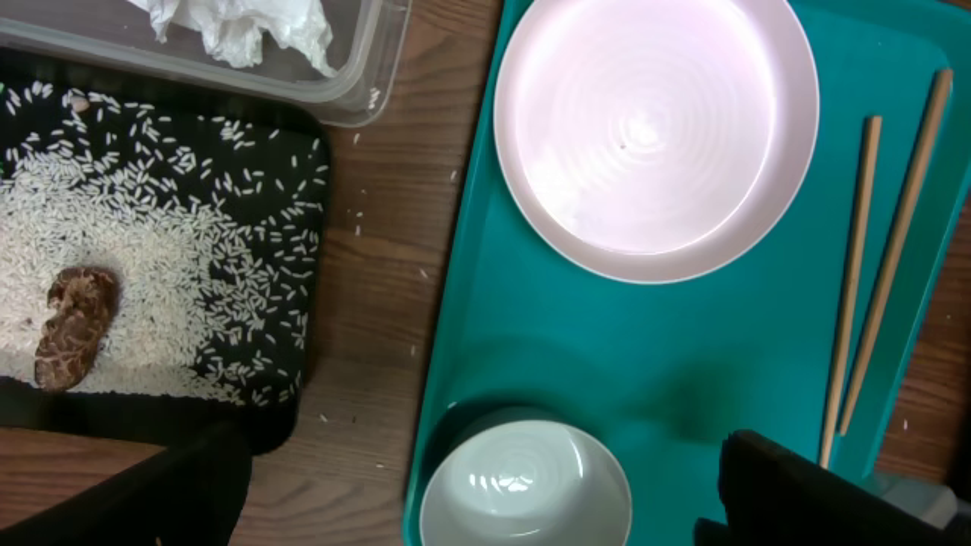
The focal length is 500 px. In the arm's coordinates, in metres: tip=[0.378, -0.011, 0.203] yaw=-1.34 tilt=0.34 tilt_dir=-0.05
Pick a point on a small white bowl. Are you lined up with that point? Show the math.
Small white bowl: pixel (527, 486)
Going straight down, the gripper lands at: (452, 288)
Error right in the picture ≈ 0.048 m
Error up in the picture ≈ -0.132 m
Picture right, in the arm's axes = (cos(yaw), sin(yaw)) = (cos(-1.34), sin(-1.34)) = (0.229, -0.973)
Picture up, in the arm's axes = (-sin(yaw), cos(yaw)) = (0.973, 0.229)
Move = error right × picture right + error up × picture up = 0.048 × (0.229, -0.973) + (-0.132) × (0.973, 0.229) = (-0.117, -0.077) m
Target = tip + move = (0.378, -0.011) + (-0.117, -0.077) = (0.261, -0.088) m
Length of the move = √((-0.117)² + (-0.077)²) = 0.140 m
Lined up (within 0.02 m)? 0.140 ≥ 0.02, so no
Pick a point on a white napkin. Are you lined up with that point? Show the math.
White napkin: pixel (234, 37)
Going straight down, the gripper lands at: (452, 288)
Error right in the picture ≈ -0.109 m
Error up in the picture ≈ 0.130 m
Picture right, in the arm's axes = (cos(yaw), sin(yaw)) = (cos(-1.34), sin(-1.34)) = (0.229, -0.973)
Picture up, in the arm's axes = (-sin(yaw), cos(yaw)) = (0.973, 0.229)
Move = error right × picture right + error up × picture up = -0.109 × (0.229, -0.973) + 0.130 × (0.973, 0.229) = (0.102, 0.136) m
Target = tip + move = (0.378, -0.011) + (0.102, 0.136) = (0.480, 0.125) m
Length of the move = √(0.102² + 0.136²) = 0.170 m
Lined up (within 0.02 m)? 0.170 ≥ 0.02, so no
